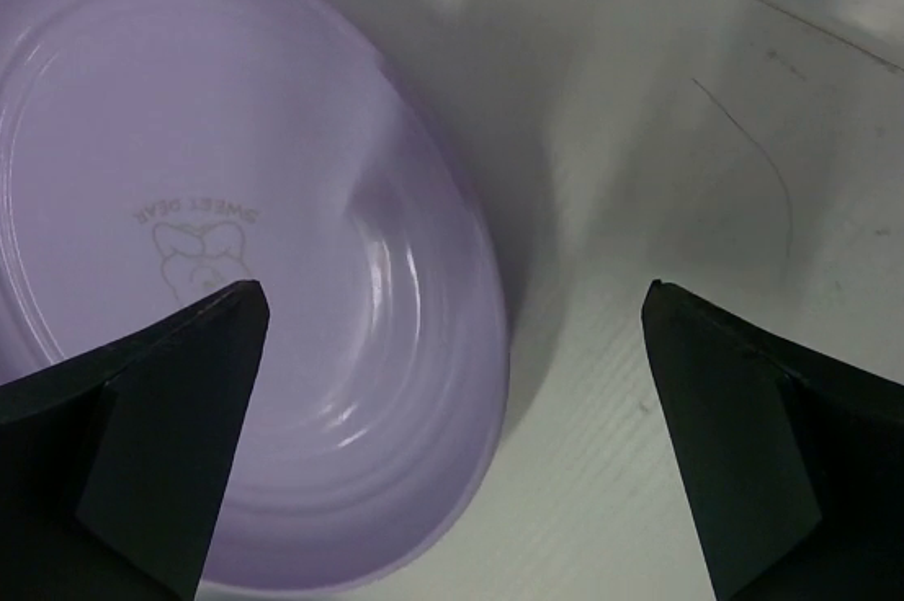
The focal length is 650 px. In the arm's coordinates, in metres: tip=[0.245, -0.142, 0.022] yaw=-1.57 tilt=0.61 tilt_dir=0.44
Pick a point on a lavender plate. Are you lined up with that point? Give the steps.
Lavender plate: at (179, 111)
Going straight down, the gripper lands at: (472, 265)
Error right in the image ≈ -0.084 m
Error up in the image ≈ 0.037 m
Image right, in the arm's axes = (cos(yaw), sin(yaw)) = (cos(-1.57), sin(-1.57)) = (0.001, -1.000)
Image up, in the arm's axes = (-sin(yaw), cos(yaw)) = (1.000, 0.001)
Move = error right · image right + error up · image up = -0.084 · (0.001, -1.000) + 0.037 · (1.000, 0.001) = (0.037, 0.084) m
Target = tip + move = (0.245, -0.142) + (0.037, 0.084) = (0.282, -0.058) m
Length of the move = √(0.037² + 0.084²) = 0.092 m
Lined up (within 0.02 m)? 0.092 ≥ 0.02, so no
